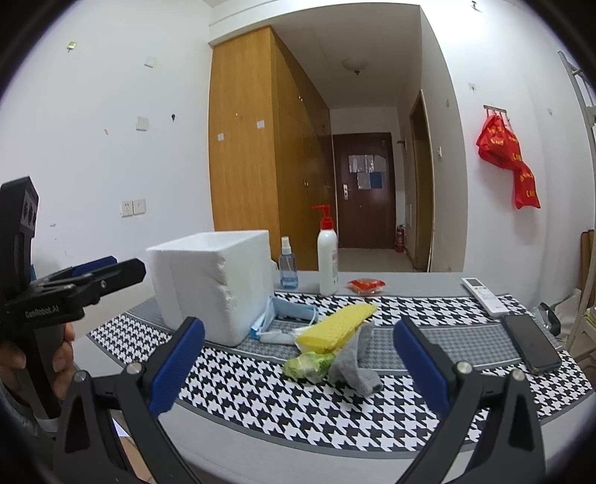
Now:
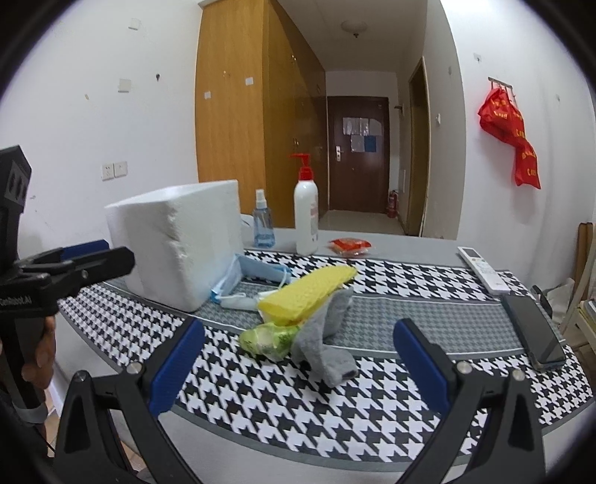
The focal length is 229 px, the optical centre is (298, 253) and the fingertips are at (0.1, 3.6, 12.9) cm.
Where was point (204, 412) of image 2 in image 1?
[258, 426]
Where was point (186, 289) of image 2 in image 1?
[230, 327]
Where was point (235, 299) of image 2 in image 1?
[273, 334]
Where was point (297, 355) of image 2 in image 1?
[335, 375]
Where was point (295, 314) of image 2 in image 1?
[333, 343]
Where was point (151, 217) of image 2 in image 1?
[201, 265]
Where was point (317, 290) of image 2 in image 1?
[347, 325]
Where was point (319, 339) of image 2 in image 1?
[355, 359]
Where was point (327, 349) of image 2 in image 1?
[357, 370]
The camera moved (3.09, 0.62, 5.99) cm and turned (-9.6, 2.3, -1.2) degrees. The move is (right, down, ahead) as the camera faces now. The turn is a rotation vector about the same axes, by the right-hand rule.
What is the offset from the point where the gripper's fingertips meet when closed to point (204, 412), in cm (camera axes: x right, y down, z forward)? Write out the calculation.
In image 1: (258, 426)
Lens distortion: too large to triangulate
Depth: about 15.6 cm
Right of the camera: about -8.5 cm
Down from the camera: about 14.3 cm
From the fingertips = (right, down, depth) - fingertips = (-8.5, 14.3, 15.6) - (0.1, 3.6, 12.9) = (-8.6, 10.7, 2.7) cm
Would closing now pinch that exact spot? no
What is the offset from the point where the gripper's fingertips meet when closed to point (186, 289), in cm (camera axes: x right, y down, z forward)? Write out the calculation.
In image 1: (230, 327)
Lens distortion: too large to triangulate
Depth: about 27.6 cm
Right of the camera: about -14.9 cm
Down from the camera: about 4.8 cm
From the fingertips = (right, down, depth) - fingertips = (-14.9, 4.8, 27.6) - (0.1, 3.6, 12.9) = (-15.0, 1.2, 14.7) cm
Would closing now pinch that exact spot? no
